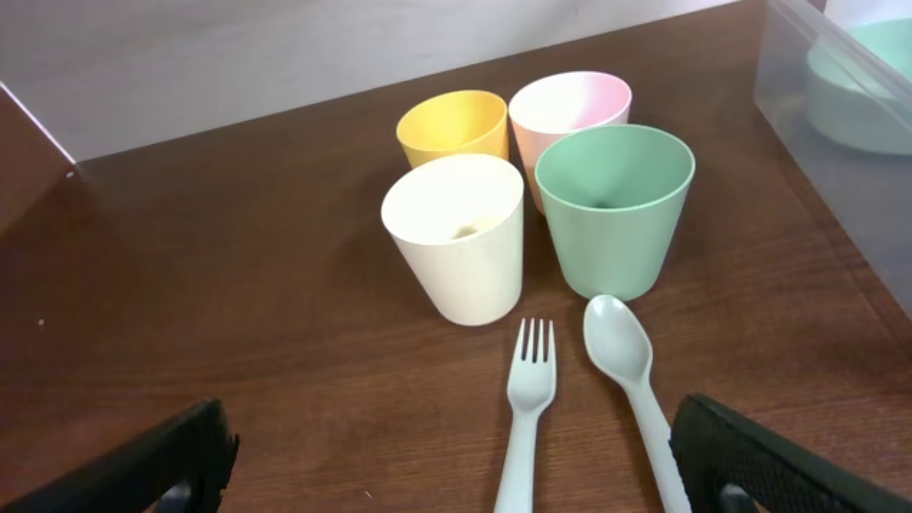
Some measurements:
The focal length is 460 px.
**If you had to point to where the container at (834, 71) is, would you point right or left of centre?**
right

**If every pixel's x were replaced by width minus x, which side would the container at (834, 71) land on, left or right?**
left

